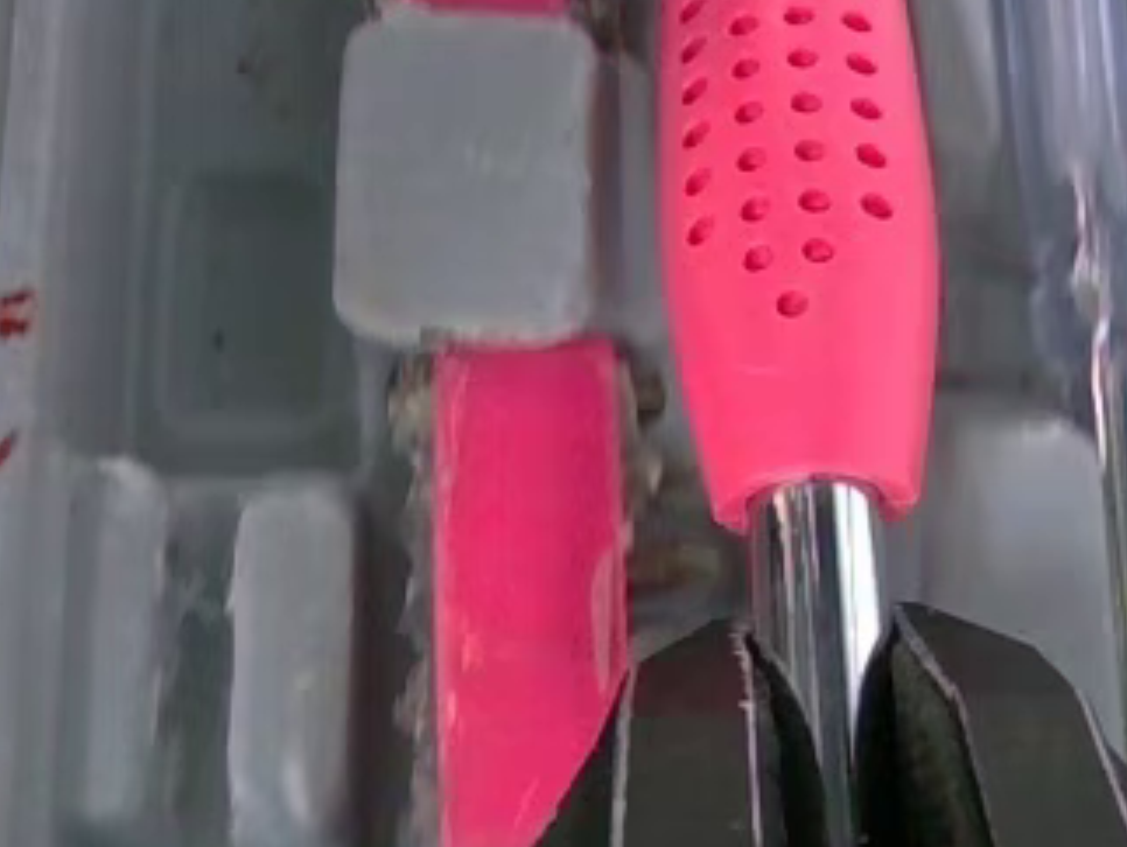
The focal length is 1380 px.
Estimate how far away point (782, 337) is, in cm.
10.0
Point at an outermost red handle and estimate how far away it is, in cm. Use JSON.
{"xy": [796, 155], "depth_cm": 10.7}
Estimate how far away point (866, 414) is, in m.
0.097
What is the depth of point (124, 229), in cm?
12.1
